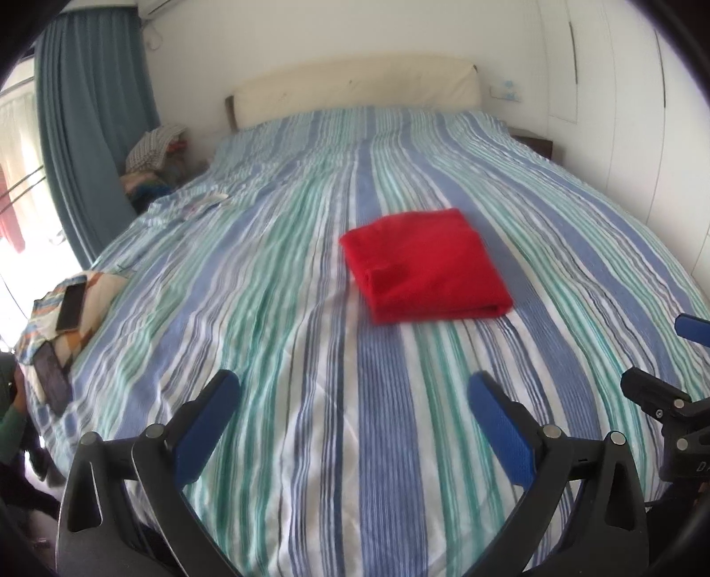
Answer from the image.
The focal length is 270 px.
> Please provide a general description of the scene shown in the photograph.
The photograph shows a bedroom in which a large bed with a striped cover fills most of the view, and a folded red cloth lies on top of it. A curtain hangs beside a bright opening on the left, while white cabinet doors line the right side. Dark gripper jaws with blue pads are visible along the lower edge and at the right.
> Distance from camera to the bed @ column 275, row 310: does it exceed 0.2 metres? True or false?
True.
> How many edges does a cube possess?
A cube possesses twelve edges.
> Please report the distance between the lens and the point at column 375, row 227. Answer in a sentence.
I'd say 0.429 metres.
> is the point at column 440, row 94 nearer to camera compared to the point at column 491, row 134
True or false?
False.
> What's the range from the camera to the point at column 326, row 513? Tell me briefly.
Roughly 0.164 metres.
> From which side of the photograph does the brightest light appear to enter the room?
The brightest light enters from the left side.
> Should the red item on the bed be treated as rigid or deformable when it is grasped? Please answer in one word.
Deformable
